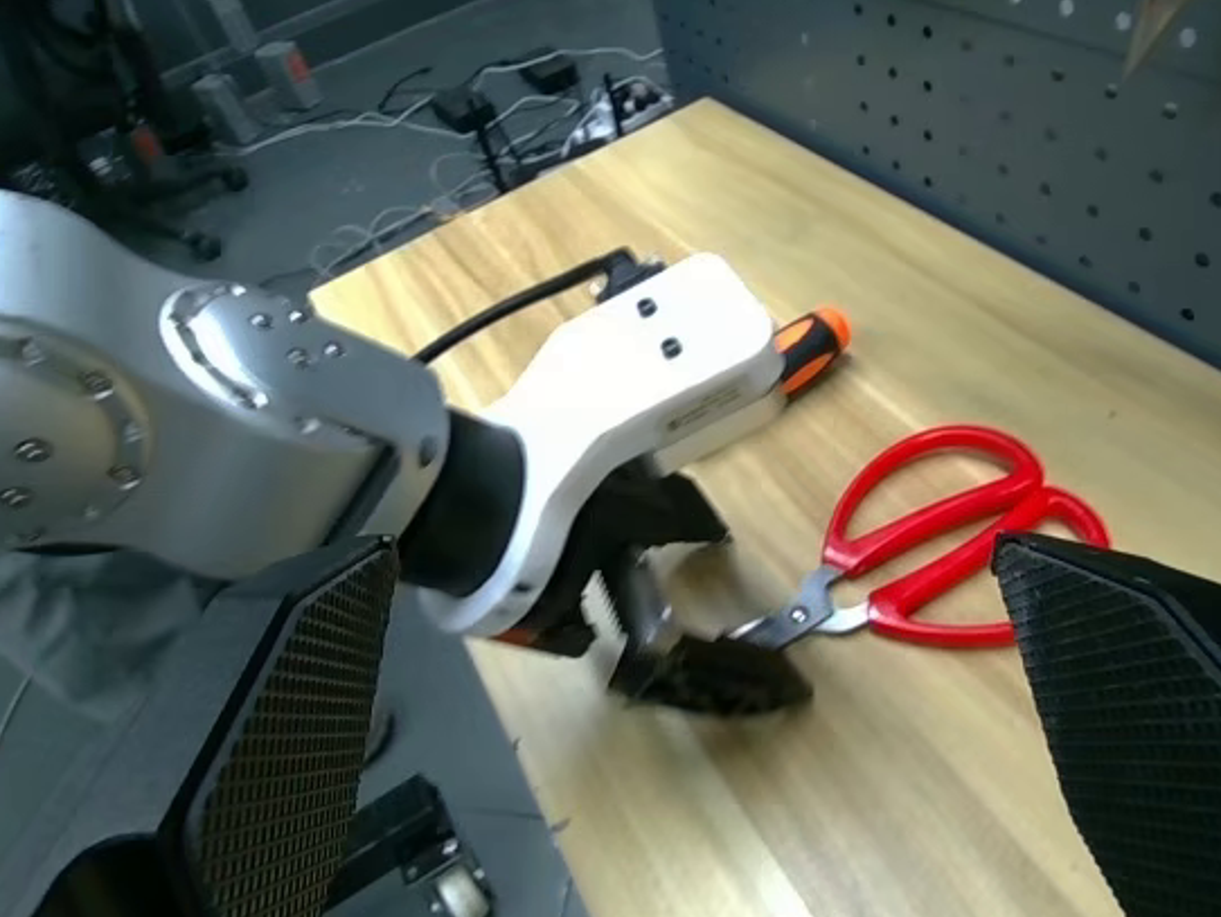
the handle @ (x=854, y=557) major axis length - 7.7 centimeters
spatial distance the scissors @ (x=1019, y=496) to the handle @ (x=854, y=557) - 6.1 centimeters
